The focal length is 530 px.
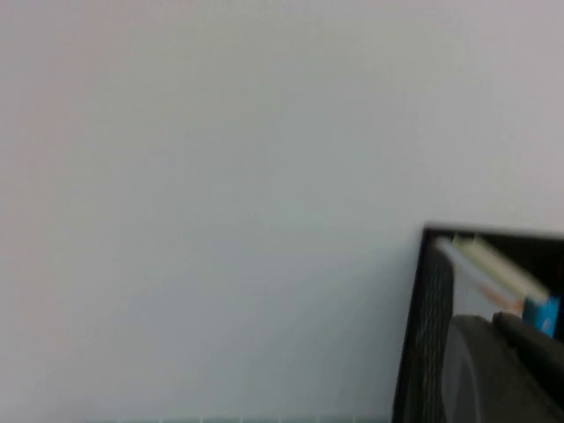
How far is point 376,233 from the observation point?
62.8 cm

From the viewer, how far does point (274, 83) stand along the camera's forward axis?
55.4 cm

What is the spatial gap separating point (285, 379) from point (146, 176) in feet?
1.02

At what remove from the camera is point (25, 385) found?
64.1 centimetres

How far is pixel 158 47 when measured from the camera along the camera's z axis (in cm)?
52.9

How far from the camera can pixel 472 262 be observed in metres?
0.57

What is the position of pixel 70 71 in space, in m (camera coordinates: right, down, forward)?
(-0.207, -0.142, 0.525)

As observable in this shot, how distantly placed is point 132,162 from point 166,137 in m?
0.04

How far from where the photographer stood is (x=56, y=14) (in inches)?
20.02

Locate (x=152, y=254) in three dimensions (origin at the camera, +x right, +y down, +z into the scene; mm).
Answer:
(-147, 41, 600)

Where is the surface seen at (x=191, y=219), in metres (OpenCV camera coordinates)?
(-0.102, 0.003, 0.592)

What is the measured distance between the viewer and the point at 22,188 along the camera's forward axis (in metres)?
0.56

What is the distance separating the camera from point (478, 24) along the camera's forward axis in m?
0.56

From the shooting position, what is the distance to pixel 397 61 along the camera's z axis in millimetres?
563

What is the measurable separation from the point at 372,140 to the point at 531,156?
0.622 feet

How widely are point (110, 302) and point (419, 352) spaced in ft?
1.18

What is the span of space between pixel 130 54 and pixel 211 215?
18.4cm

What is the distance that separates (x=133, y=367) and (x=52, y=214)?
0.691 ft
